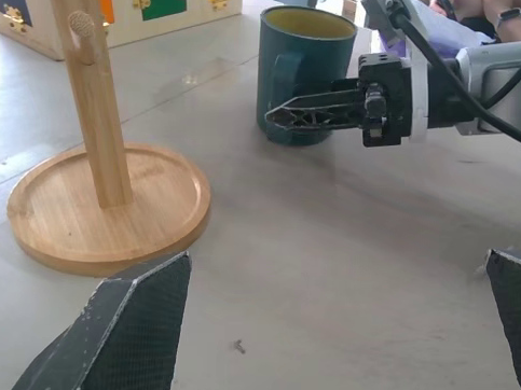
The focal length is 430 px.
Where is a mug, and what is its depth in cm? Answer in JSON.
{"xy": [306, 43], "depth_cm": 29.4}
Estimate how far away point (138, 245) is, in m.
0.238
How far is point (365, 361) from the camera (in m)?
0.211
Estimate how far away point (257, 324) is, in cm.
21.8
